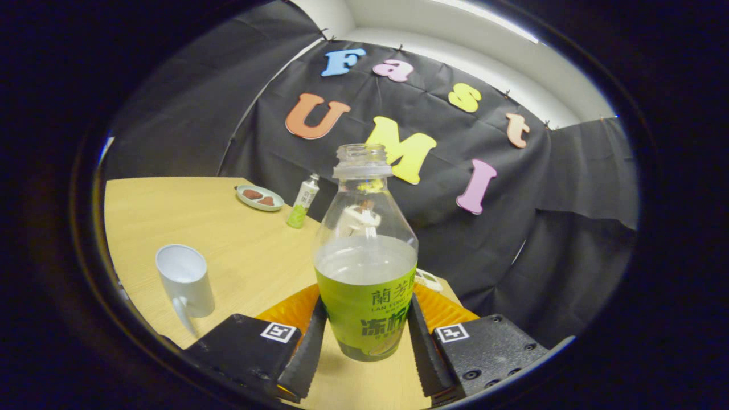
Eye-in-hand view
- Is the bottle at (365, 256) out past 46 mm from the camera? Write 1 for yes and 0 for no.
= 1
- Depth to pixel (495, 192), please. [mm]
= 761
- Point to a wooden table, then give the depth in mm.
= (228, 245), 323 mm
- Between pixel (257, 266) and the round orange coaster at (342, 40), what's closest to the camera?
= no round orange coaster visible
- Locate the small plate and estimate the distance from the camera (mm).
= (259, 197), 675 mm
